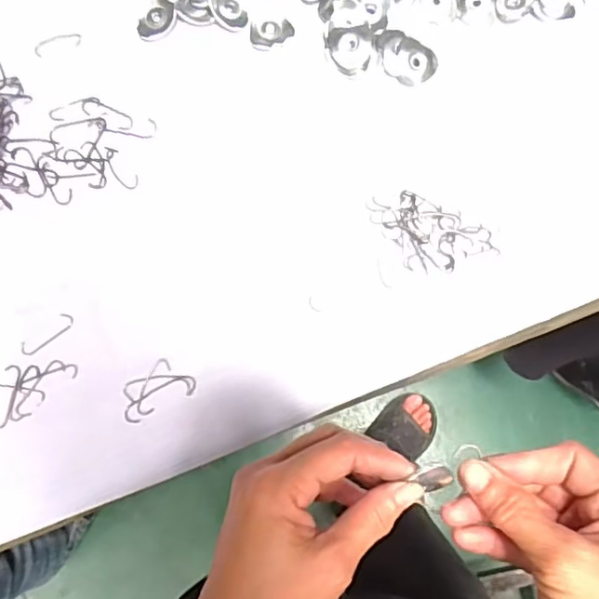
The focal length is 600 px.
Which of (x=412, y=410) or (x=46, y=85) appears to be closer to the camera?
(x=46, y=85)

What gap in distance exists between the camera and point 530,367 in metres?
1.046

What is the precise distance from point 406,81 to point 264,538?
0.371 metres

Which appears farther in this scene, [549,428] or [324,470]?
[549,428]

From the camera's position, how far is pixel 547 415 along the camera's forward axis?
1220mm

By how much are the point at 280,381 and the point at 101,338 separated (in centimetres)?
13.2

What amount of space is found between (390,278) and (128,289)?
0.634 ft

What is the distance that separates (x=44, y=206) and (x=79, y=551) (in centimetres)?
90.9

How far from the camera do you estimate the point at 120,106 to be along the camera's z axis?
1.548 ft

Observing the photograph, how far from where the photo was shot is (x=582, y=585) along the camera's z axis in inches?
9.05

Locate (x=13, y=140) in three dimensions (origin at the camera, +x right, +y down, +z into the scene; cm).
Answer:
(-22.2, -12.3, 46.4)

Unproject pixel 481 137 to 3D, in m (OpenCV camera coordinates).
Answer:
(0.146, -0.130, 0.479)

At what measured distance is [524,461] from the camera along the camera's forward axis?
27.6 cm

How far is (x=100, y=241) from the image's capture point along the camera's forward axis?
0.447m

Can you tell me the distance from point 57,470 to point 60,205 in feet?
0.634

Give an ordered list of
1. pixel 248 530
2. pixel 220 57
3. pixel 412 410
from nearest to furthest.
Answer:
pixel 248 530, pixel 220 57, pixel 412 410

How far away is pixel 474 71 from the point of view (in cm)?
49.0

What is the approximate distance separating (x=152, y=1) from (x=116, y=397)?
32.0 centimetres

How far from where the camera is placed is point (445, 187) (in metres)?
0.459

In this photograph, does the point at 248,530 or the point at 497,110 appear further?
the point at 497,110

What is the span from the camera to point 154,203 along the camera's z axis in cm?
45.4

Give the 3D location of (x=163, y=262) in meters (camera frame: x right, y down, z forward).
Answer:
(-0.102, -0.027, 0.446)

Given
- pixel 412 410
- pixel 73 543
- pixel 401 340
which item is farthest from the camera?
pixel 412 410
